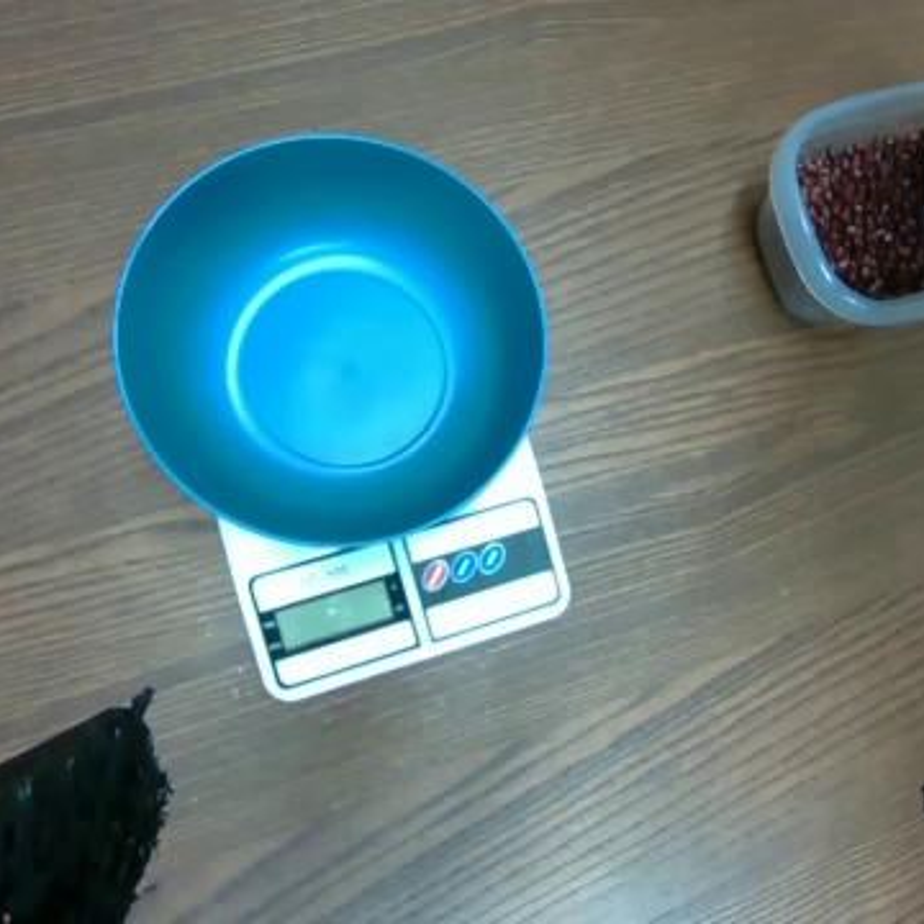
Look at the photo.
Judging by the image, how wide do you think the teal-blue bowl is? roughly 0.167 m
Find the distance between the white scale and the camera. roughly 0.402 m
